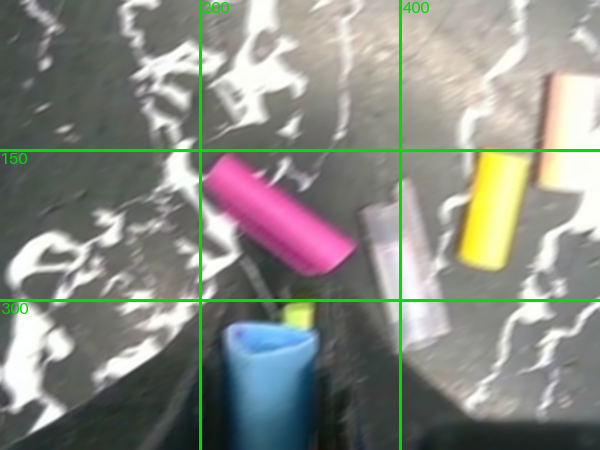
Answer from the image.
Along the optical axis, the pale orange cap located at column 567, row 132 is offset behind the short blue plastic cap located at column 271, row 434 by 9.9 centimetres.
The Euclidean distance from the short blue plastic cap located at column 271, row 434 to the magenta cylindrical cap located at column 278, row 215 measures 10.4 centimetres.
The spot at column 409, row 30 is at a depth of 21.6 centimetres.
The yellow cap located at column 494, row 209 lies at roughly 21.4 centimetres from the camera.
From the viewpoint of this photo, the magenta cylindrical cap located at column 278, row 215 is 21.2 centimetres away.
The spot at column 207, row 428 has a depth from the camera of 8.4 centimetres.
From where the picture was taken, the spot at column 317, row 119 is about 21.9 centimetres away.
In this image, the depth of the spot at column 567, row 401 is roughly 23.0 centimetres.
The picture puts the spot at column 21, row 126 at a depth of 22.1 centimetres.
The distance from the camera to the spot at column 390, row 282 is 21.6 centimetres.
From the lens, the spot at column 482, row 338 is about 22.7 centimetres away.
